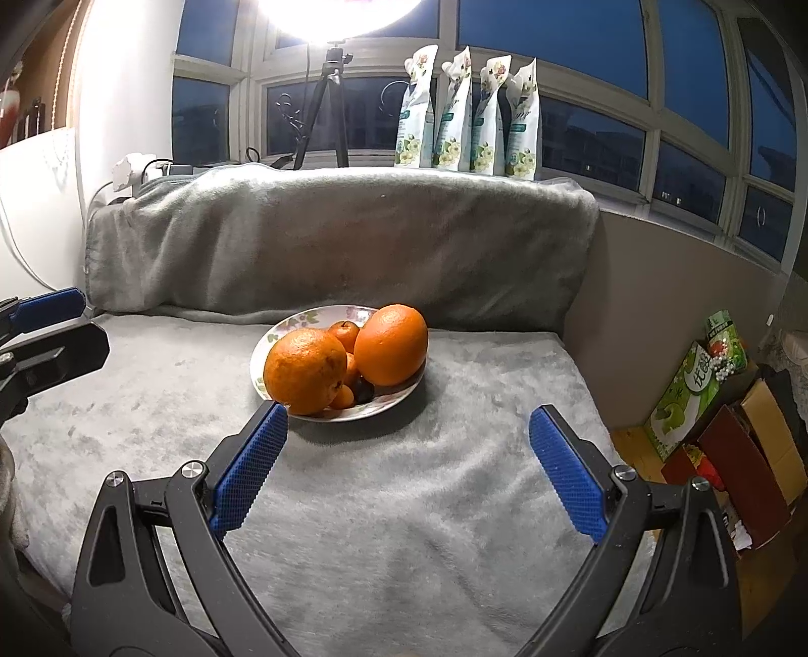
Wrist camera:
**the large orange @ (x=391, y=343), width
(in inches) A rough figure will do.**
It measures about 3 in.

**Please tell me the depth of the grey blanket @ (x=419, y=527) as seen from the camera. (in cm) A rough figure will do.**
18 cm, roughly.

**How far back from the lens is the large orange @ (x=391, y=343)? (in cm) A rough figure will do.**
Its depth is about 26 cm.

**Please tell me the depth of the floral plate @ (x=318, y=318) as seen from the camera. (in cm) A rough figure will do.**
I'd say 36 cm.

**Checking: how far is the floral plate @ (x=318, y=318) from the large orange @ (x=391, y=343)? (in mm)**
About 143 mm.

